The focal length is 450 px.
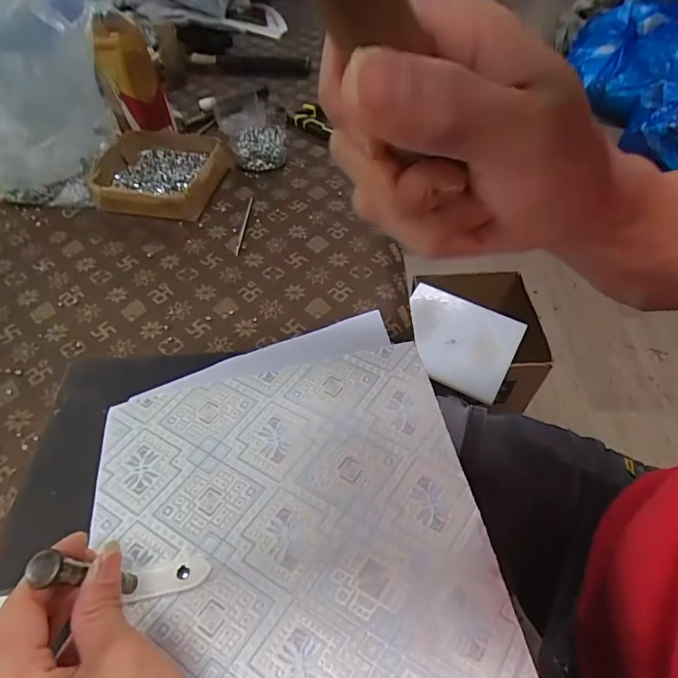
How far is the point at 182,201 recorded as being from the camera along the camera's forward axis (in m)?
0.506

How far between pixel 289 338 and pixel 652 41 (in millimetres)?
2524

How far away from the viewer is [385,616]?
0.925 ft

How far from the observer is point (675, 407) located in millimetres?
1174

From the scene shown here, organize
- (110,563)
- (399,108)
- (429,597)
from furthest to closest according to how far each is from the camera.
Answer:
(429,597)
(110,563)
(399,108)

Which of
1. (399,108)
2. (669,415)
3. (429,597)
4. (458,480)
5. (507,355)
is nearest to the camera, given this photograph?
(399,108)

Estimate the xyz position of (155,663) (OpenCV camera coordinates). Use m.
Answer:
(-0.087, 0.154, 0.217)

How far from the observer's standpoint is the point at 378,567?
0.298 m

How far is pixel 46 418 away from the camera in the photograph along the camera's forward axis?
0.386 m

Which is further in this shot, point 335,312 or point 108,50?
point 108,50

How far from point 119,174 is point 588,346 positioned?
44.35 inches

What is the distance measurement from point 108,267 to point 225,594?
0.357 metres

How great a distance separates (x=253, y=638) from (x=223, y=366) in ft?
0.666

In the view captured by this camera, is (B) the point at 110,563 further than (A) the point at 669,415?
No

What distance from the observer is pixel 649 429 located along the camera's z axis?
3.609ft

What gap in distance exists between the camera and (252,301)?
455 mm

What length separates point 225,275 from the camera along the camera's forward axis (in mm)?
476

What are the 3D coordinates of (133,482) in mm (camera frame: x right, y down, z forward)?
(-152, 107, 338)

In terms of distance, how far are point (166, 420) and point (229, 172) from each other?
1.134 feet

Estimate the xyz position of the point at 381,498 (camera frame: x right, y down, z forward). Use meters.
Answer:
(0.031, 0.115, 0.325)

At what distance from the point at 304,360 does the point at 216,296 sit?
0.428ft

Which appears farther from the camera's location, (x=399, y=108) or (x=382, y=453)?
(x=382, y=453)

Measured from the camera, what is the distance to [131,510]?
1.073 ft
